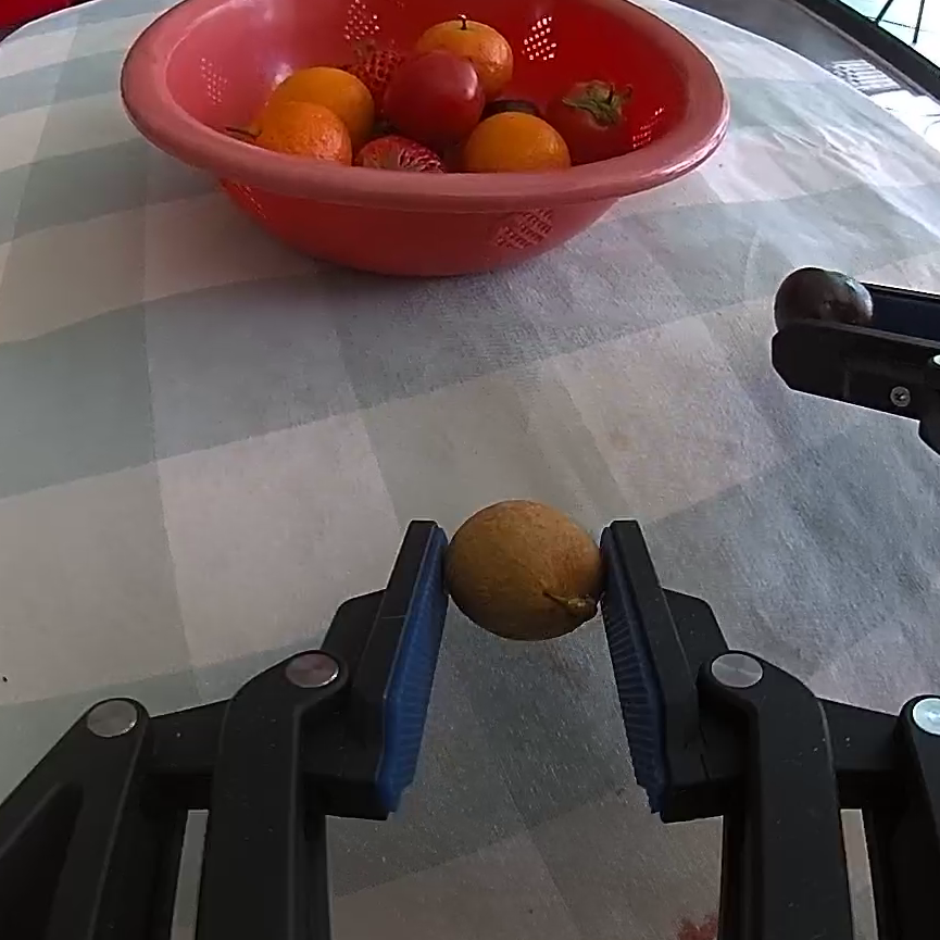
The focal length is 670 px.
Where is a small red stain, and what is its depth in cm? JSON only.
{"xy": [692, 932], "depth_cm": 9.8}
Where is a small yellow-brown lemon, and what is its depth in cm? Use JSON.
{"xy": [527, 585], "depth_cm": 10.9}
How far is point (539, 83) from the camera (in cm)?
27.1
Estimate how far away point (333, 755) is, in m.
0.067
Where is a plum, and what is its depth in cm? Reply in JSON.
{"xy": [823, 300], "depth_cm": 16.4}
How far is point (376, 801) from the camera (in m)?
0.064
